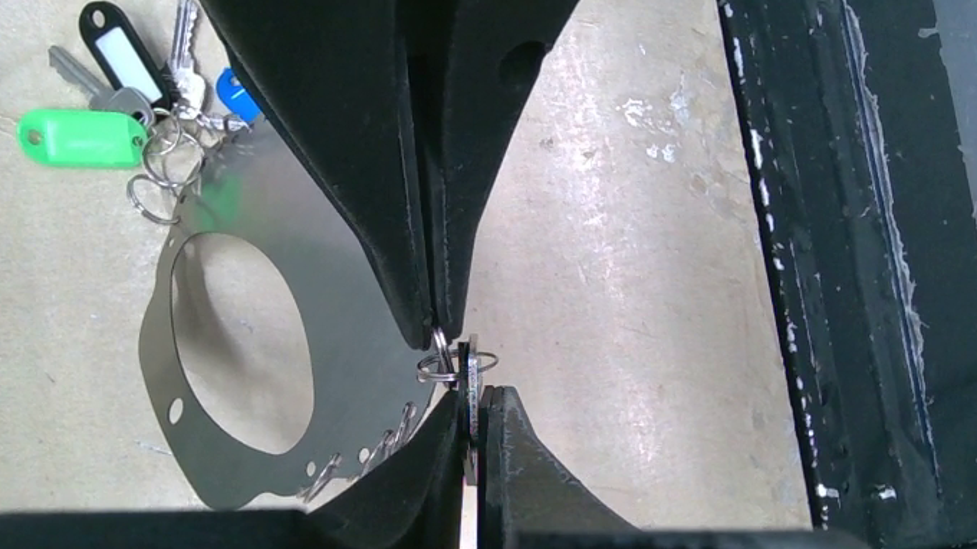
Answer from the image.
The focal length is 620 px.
Input: Determine the physical width of the green tag at pixel <69, 138>. Round it.
Output: 0.02 m or so.
Input: What's the spatial distance between the green tag at pixel <69, 138> and the silver key at pixel <124, 99>? Round it.
Output: Roughly 0.03 m.
Input: Along the viewing direction, how far away is the green tag at pixel <69, 138>? Round it.
Output: About 0.24 m.
Input: distance from camera to the silver key at pixel <124, 99>? Round it.
Output: Roughly 0.25 m from the viewpoint.
Input: What is the maximum extent of the green tag at pixel <69, 138>? Round it.
Output: 0.05 m.
